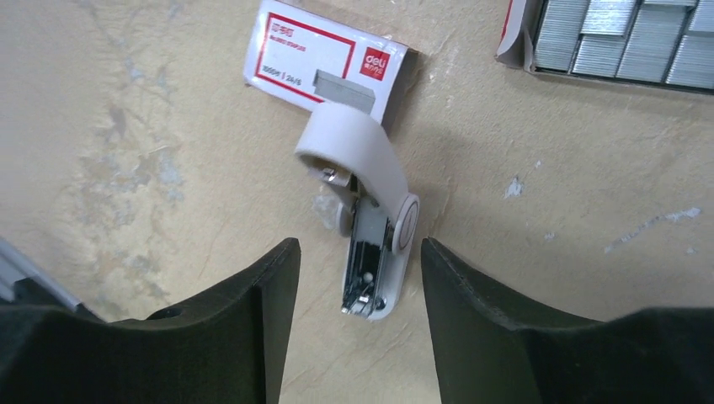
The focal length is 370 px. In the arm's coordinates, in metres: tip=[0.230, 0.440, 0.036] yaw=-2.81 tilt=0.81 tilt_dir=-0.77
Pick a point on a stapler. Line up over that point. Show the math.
Stapler: at (370, 244)
Where the gripper would land: (360, 245)
Error right in the image: about 0.005 m
Error up in the image: about 0.000 m
Image right, in the arm's axes = (cos(yaw), sin(yaw)) = (cos(-2.81), sin(-2.81)) = (-0.946, -0.326)
Image up, in the arm's axes = (-sin(yaw), cos(yaw)) = (0.326, -0.946)
Move = error right * image right + error up * image up = 0.005 * (-0.946, -0.326) + 0.000 * (0.326, -0.946) = (-0.005, -0.002) m
Target = tip + move = (0.230, 0.440) + (-0.005, -0.002) = (0.225, 0.438) m
Length of the move = sqrt((-0.005)^2 + (-0.002)^2) = 0.005 m
Already lined up (within 0.02 m)? 0.005 < 0.02, so yes
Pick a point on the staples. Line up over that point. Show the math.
Staples: at (622, 38)
Where the gripper would land: (360, 245)
Error right in the image: about 0.084 m
Error up in the image: about 0.073 m
Image right, in the arm's axes = (cos(yaw), sin(yaw)) = (cos(-2.81), sin(-2.81)) = (-0.946, -0.326)
Image up, in the arm's axes = (-sin(yaw), cos(yaw)) = (0.326, -0.946)
Move = error right * image right + error up * image up = 0.084 * (-0.946, -0.326) + 0.073 * (0.326, -0.946) = (-0.056, -0.096) m
Target = tip + move = (0.230, 0.440) + (-0.056, -0.096) = (0.174, 0.344) m
Length of the move = sqrt((-0.056)^2 + (-0.096)^2) = 0.111 m
Already lined up (within 0.02 m)? 0.111 >= 0.02, so no
